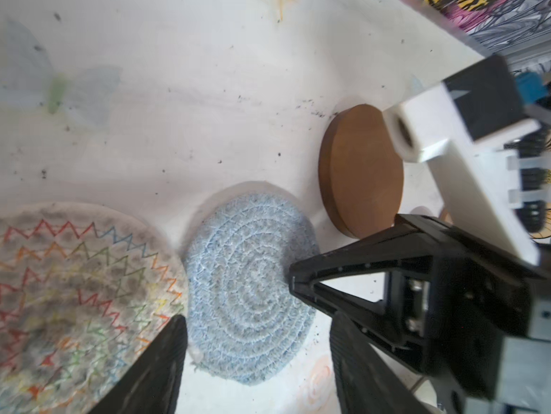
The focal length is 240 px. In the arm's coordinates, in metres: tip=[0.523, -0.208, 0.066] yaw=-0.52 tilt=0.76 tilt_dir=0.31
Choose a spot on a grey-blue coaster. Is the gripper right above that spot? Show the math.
Grey-blue coaster: pixel (245, 282)
Spot straight below the gripper: (215, 298)
Error right in the picture ~ 0.019 m
Error up in the picture ~ 0.004 m
Picture right, in the arm's axes = (cos(yaw), sin(yaw)) = (cos(-0.52), sin(-0.52)) = (0.868, -0.497)
Picture up, in the arm's axes = (-sin(yaw), cos(yaw)) = (0.497, 0.868)
Move = error right * picture right + error up * picture up = 0.019 * (0.868, -0.497) + 0.004 * (0.497, 0.868) = (0.018, -0.006) m
Target = tip + move = (0.523, -0.208) + (0.018, -0.006) = (0.541, -0.214) m
Distance to move = sqrt(0.018**2 + (-0.006)**2) = 0.019 m
Lined up (within 0.02 m)? 0.019 < 0.02, so yes
